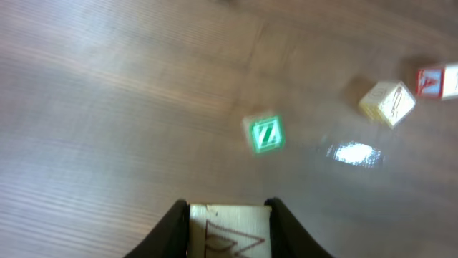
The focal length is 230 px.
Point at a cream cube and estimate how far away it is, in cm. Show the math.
Pixel: (387, 103)
Endpoints: (373, 87), (402, 117)
Apparent size = √((402 - 373)² + (117 - 87)²) = 42 px
Real size ≈ 4.1 cm
Distance = focal length × real size / apparent size = 230 × 4.1 / 42 = 22.5 cm
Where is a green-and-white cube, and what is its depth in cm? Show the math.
Pixel: (266, 136)
Endpoints: (248, 137), (283, 130)
Apparent size = √((283 - 248)² + (137 - 130)²) = 36 px
Real size ≈ 3.3 cm
Distance = focal length × real size / apparent size = 230 × 3.3 / 36 = 21.1 cm
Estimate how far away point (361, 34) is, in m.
0.233
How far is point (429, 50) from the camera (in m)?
0.246
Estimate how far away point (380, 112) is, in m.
0.229
